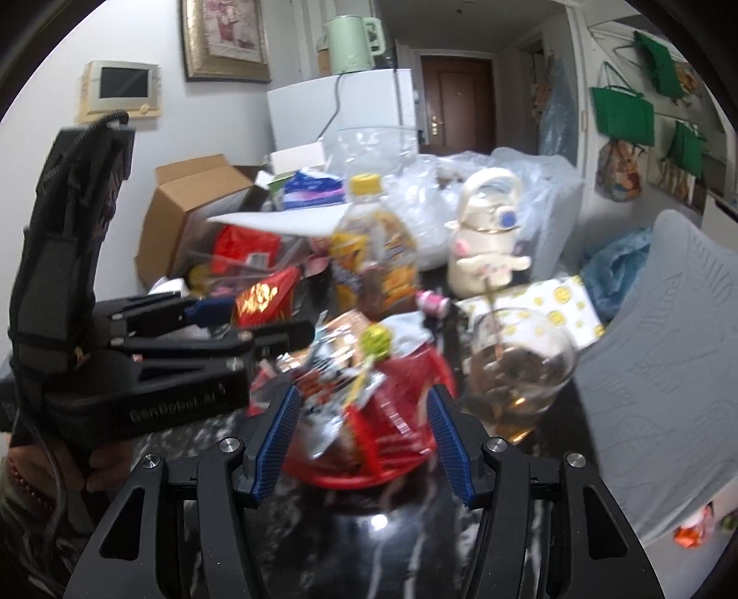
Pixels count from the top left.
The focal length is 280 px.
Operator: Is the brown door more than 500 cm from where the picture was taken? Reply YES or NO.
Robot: NO
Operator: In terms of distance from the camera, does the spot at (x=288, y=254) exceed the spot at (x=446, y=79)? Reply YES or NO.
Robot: NO
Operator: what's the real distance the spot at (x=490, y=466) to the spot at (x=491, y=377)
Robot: 11.9 cm
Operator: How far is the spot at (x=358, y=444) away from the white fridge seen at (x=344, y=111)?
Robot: 95.5 cm
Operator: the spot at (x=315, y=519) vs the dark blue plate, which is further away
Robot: I don't see the dark blue plate anywhere in the frame.
